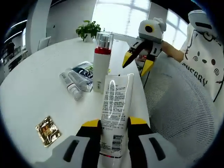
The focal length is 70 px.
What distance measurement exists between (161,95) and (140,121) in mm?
193

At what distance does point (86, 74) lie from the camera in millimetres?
281

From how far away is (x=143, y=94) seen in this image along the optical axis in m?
0.252

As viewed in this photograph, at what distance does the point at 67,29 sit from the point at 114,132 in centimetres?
317.2

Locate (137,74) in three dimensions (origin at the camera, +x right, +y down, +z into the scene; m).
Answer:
(0.132, -0.051, 0.363)

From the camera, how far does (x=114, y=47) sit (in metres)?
0.801

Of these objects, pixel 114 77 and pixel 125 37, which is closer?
pixel 114 77

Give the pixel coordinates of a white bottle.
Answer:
[102,65]

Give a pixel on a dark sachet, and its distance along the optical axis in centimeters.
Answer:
(83, 69), 30.1 centimeters

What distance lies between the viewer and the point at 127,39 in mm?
2024

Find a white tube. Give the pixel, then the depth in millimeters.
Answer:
(112,101), 111 millimeters

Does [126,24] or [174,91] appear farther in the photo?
[126,24]

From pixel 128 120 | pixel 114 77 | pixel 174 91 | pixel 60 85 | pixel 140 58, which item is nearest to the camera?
pixel 128 120

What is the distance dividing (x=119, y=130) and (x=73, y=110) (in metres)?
0.128

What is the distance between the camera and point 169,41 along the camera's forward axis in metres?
1.783

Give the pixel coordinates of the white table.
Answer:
[31, 87]

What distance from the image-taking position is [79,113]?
15.9 cm

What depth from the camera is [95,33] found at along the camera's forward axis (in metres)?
0.826

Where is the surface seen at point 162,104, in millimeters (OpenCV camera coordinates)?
(168, 69, 197)

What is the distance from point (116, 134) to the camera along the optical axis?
8.8cm

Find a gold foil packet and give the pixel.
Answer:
(47,130)

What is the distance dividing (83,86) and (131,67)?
11.67 inches

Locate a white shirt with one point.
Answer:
[205,52]
